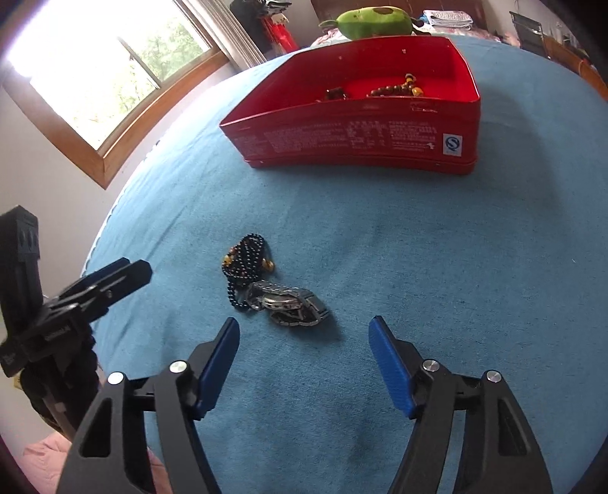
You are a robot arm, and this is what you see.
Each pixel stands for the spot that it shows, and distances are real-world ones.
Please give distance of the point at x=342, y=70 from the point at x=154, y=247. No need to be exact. Around 0.40 m.
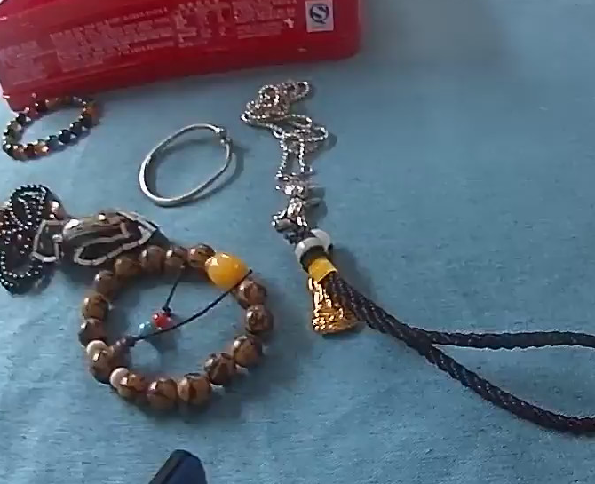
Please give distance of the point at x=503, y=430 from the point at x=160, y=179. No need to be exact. Around 0.19 m.
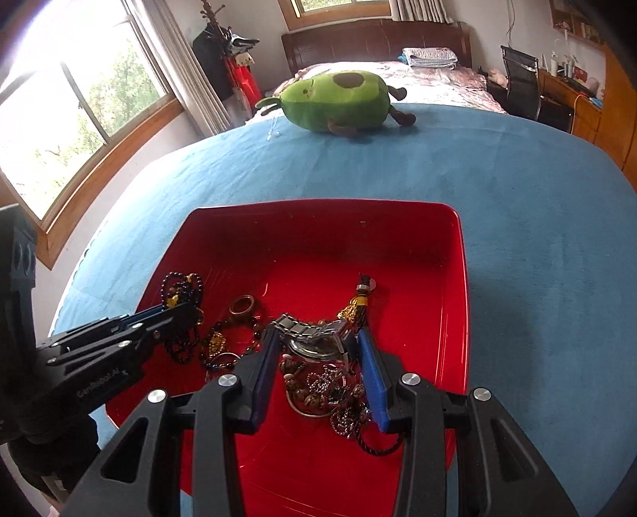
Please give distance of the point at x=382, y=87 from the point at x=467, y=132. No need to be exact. Around 0.16 m.
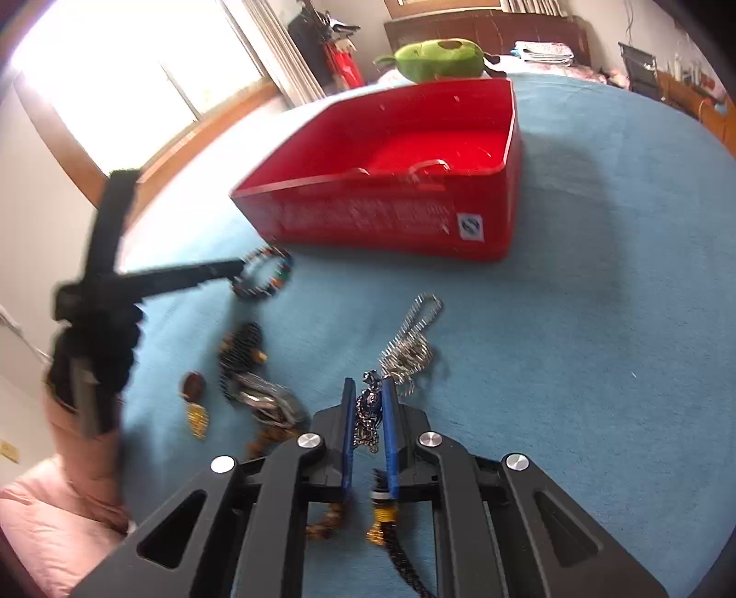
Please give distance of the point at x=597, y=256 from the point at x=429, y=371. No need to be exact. Around 0.14 m.
